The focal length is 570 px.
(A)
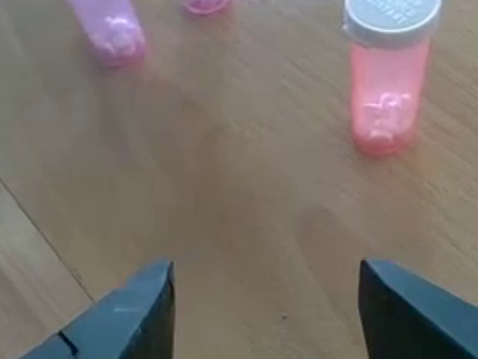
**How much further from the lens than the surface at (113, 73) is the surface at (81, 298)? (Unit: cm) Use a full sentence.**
With the surface at (113, 73) set to zero depth, the surface at (81, 298) sits at 10.8 centimetres.

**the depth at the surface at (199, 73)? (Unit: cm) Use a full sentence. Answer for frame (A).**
The depth of the surface at (199, 73) is 24.2 centimetres.

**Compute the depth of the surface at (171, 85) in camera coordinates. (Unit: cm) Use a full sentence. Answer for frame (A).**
The picture puts the surface at (171, 85) at a depth of 24.1 centimetres.

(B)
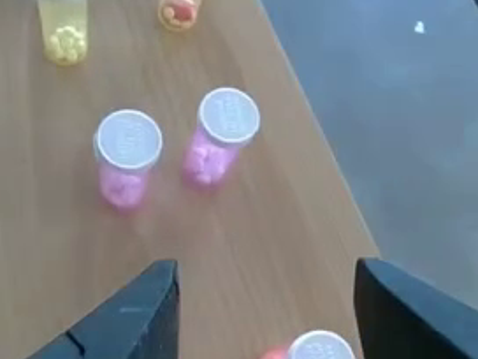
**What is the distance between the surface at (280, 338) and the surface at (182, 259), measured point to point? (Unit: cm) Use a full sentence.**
The segment joining the surface at (280, 338) and the surface at (182, 259) has a length of 6.1 centimetres.

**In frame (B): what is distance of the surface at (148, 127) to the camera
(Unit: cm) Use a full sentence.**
The distance between the lens and the surface at (148, 127) is 23.3 centimetres.

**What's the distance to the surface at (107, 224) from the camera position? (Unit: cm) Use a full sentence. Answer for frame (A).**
Seen from the camera, the surface at (107, 224) lies at a depth of 21.0 centimetres.

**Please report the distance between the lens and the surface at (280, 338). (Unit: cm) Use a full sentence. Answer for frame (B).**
From the lens, the surface at (280, 338) is about 27.7 centimetres away.

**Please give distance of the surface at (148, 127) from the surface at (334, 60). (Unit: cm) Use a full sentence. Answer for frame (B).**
The vector from the surface at (148, 127) to the surface at (334, 60) has a length of 139.3 centimetres.

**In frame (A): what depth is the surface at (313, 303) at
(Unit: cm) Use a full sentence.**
From where the picture was taken, the surface at (313, 303) is about 18.2 centimetres away.

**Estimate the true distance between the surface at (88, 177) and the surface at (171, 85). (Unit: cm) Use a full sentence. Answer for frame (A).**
The distance of the surface at (88, 177) from the surface at (171, 85) is about 5.2 centimetres.

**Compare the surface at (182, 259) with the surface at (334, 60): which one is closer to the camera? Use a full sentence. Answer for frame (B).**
Checking the surface at (182, 259) against the surface at (334, 60), the one with less depth is the surface at (182, 259).

